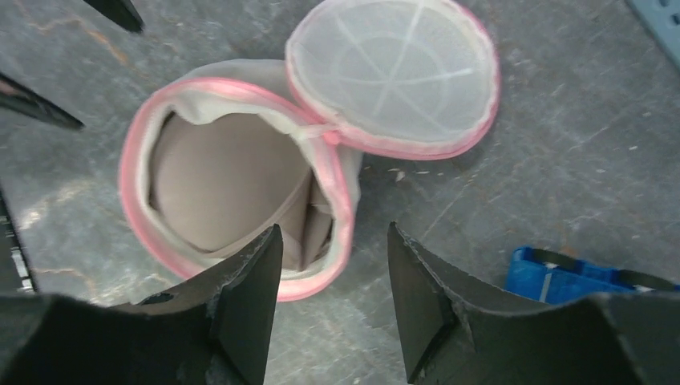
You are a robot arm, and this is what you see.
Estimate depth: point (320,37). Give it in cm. around 27.4 cm
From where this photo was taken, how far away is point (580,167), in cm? around 24.9 cm
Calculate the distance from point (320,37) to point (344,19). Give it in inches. around 1.1 in
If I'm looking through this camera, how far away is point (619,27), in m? around 0.254 m
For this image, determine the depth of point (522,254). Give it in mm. around 235 mm
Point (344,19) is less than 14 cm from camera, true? no
